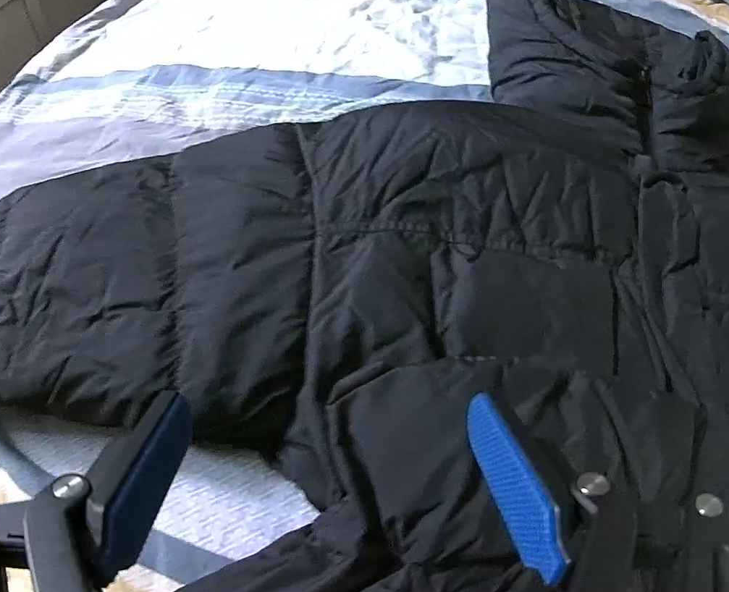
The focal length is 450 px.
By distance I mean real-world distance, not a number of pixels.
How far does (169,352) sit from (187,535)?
0.318 ft

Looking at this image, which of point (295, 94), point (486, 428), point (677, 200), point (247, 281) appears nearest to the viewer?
point (486, 428)

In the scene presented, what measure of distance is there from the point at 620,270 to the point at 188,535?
11.76 inches

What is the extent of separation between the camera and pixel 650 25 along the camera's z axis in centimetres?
39.8

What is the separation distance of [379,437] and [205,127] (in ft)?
1.05

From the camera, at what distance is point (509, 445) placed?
9.0 cm

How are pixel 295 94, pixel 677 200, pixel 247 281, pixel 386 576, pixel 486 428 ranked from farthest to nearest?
1. pixel 295 94
2. pixel 677 200
3. pixel 247 281
4. pixel 386 576
5. pixel 486 428

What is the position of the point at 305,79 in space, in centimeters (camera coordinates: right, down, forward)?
(-5.8, -21.8, 41.1)

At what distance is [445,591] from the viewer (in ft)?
0.49

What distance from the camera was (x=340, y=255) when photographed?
0.792 feet

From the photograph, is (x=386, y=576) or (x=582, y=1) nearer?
(x=386, y=576)

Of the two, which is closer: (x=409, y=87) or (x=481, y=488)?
(x=481, y=488)

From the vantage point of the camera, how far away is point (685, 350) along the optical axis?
0.750ft

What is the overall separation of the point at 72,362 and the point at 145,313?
0.05 meters

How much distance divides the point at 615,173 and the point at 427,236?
16.1 cm

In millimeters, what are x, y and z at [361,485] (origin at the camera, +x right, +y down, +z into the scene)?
(0, 78, 174)

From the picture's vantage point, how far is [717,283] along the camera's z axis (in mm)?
252

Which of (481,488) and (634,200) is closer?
(481,488)

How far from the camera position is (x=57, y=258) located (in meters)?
0.23

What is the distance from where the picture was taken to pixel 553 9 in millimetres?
328

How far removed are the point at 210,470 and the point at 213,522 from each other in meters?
0.03

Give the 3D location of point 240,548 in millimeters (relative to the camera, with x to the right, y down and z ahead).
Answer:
(-59, 127, 191)

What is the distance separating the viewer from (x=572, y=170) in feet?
0.91
